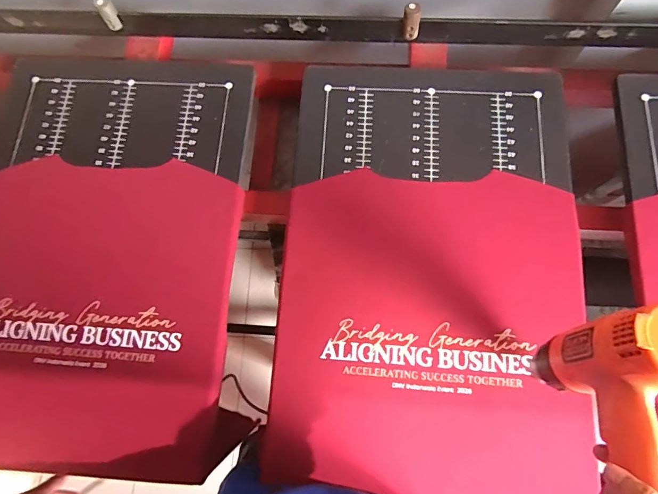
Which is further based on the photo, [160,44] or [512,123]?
[160,44]

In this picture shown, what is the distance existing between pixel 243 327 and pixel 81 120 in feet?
3.22

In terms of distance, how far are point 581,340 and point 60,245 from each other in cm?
66.7

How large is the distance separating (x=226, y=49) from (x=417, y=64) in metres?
0.40

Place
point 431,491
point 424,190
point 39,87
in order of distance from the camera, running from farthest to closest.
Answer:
point 39,87 > point 424,190 > point 431,491

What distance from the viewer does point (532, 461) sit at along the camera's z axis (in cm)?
50.1

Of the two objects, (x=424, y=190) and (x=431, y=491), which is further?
(x=424, y=190)

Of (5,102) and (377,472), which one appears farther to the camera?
(5,102)

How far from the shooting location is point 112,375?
1.895 ft

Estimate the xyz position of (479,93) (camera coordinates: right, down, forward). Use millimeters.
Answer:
(232, -237, 622)

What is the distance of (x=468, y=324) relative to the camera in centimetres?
55.0

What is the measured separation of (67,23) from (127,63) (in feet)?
0.63

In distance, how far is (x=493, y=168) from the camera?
595 millimetres

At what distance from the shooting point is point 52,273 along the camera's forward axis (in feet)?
1.99

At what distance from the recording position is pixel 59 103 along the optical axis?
26.53 inches

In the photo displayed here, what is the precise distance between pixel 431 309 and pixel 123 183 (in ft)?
1.61

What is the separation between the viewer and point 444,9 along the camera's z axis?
78.3 centimetres

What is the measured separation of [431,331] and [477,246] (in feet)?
0.44

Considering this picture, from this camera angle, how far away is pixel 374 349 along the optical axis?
0.55 meters

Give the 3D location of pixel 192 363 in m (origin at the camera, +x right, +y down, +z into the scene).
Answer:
(-0.179, 0.153, 0.558)

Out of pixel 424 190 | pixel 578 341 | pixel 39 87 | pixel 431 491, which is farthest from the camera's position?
pixel 39 87

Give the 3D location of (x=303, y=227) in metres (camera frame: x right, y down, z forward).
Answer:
(-0.036, -0.028, 0.584)

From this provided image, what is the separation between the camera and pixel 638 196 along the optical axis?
22.54 inches
